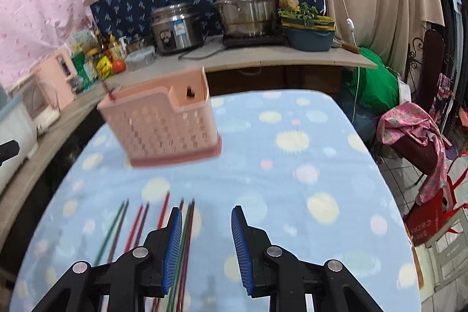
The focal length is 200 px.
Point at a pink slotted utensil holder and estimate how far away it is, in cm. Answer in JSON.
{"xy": [162, 126], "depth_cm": 32.3}
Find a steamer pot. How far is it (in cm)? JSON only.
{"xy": [245, 5], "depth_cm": 63.6}
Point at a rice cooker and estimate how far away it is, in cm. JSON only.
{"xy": [177, 28], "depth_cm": 80.9}
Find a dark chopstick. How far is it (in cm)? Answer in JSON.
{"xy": [187, 238], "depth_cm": 26.3}
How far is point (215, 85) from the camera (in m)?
0.806
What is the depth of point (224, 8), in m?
0.681
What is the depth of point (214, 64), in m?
0.671
